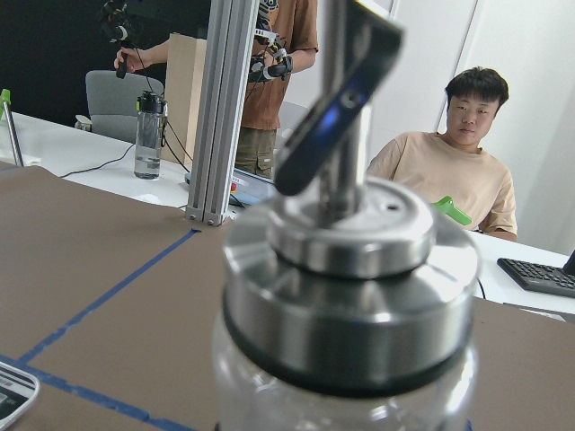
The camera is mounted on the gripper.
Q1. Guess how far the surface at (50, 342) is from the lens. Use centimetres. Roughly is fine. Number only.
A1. 39

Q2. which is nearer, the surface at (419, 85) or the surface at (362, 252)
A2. surface at (362, 252)

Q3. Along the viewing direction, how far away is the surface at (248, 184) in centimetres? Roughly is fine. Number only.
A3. 120

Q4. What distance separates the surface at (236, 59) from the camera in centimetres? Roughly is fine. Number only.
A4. 60

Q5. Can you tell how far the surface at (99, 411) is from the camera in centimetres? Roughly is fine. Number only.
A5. 33

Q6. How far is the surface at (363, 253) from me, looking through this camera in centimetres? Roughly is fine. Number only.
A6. 16

